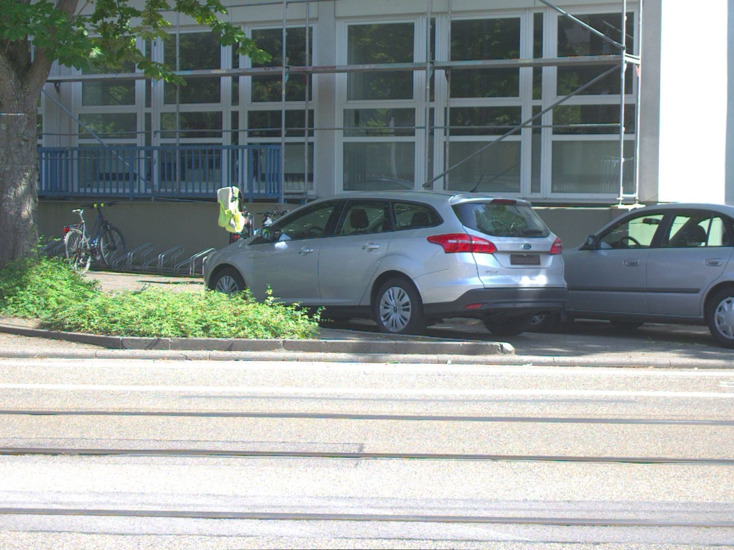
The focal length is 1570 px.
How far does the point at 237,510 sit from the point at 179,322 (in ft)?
24.2

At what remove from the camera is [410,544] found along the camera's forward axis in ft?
21.7

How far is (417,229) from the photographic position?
15.6 meters

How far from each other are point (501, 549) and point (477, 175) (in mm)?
18674

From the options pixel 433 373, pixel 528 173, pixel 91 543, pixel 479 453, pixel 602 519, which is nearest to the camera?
pixel 91 543

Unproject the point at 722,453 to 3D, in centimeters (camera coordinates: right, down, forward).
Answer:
(203, 102, 902)

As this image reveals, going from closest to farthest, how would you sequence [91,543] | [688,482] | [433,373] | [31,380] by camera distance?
[91,543]
[688,482]
[31,380]
[433,373]

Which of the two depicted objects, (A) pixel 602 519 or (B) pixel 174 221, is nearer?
(A) pixel 602 519

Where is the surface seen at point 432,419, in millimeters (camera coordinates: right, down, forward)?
(428, 937, 10301)

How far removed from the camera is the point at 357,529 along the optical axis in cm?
681

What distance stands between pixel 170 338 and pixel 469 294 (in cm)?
283

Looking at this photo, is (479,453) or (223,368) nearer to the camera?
(479,453)

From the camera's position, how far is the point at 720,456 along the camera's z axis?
8.88 meters

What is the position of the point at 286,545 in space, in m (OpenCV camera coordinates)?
(-0.33, 1.12, 6.54)

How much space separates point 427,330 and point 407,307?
0.34 m

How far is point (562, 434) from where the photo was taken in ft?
31.2

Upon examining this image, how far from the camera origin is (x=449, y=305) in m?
14.9

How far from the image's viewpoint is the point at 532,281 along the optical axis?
15.1 m

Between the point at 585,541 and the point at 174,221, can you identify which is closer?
the point at 585,541

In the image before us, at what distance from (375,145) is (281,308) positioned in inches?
434

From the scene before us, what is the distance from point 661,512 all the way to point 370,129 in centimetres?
1923

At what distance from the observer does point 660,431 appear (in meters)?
9.86

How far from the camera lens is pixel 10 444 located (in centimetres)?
901
